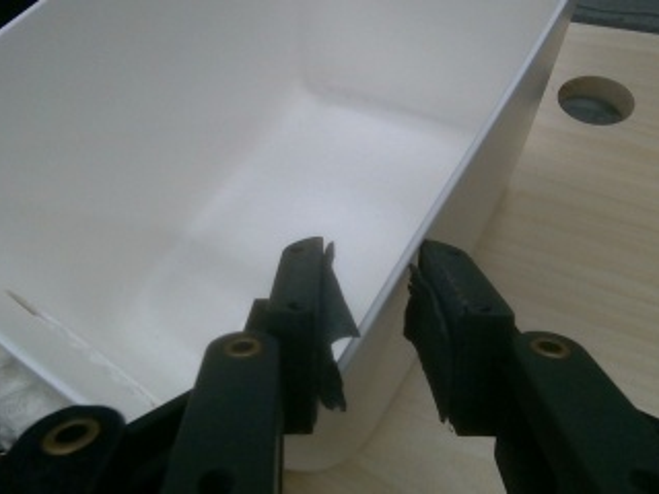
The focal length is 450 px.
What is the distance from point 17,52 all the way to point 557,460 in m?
0.245

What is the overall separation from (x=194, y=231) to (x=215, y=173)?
0.041 metres

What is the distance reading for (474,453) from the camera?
20.9 cm

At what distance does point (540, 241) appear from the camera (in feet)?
0.856

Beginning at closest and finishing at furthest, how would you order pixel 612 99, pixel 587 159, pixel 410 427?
1. pixel 410 427
2. pixel 587 159
3. pixel 612 99

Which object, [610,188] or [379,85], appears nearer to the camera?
[610,188]

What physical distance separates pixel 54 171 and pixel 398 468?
22.3cm

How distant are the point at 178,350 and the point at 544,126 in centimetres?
27.5

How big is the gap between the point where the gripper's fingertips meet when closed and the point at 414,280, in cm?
2.0

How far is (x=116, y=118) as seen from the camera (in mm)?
239

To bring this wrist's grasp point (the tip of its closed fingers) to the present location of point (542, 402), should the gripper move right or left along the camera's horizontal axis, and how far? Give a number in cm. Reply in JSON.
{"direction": "right", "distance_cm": 1.9}

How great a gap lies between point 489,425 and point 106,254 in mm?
241

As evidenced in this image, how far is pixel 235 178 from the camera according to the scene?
0.991 feet

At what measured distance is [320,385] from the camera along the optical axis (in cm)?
8.0

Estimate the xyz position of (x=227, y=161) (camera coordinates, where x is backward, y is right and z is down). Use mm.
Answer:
(-301, -68, -57)

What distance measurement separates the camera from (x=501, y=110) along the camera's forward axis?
0.453ft

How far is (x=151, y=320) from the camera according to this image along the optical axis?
0.259 metres

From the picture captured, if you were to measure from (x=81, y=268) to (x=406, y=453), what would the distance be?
0.199 m

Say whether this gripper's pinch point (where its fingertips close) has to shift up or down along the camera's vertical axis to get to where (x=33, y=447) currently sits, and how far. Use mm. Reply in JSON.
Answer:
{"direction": "down", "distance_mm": 18}

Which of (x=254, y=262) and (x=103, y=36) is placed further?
(x=254, y=262)

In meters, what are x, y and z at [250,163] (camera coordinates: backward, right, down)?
(-0.307, -0.054, -0.057)

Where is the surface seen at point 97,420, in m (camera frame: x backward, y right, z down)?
(-0.059, -0.031, 0.023)

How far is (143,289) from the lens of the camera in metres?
0.267

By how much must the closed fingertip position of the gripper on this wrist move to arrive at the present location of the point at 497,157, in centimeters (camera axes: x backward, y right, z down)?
(-7.0, 5.9, -4.3)

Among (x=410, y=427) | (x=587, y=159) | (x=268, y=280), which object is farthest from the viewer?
(x=587, y=159)

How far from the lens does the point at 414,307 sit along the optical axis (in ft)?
0.308
